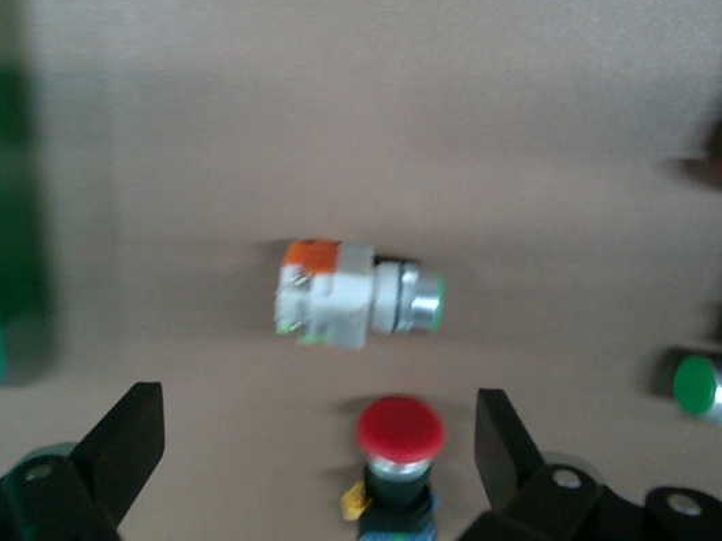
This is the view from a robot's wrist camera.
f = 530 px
If your gaze crosses the photo side to side and lands on the green button at (695, 386) later than the red cap at (399, 430), which edge is it heading toward, left or right? Answer in JSON.
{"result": "right"}
Suppose this picture is shown in a mirrored, selfie-style preview. Does the green button at (695, 386) appear on the left or right side of the red cap at (399, 430)? Answer in JSON.
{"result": "left"}
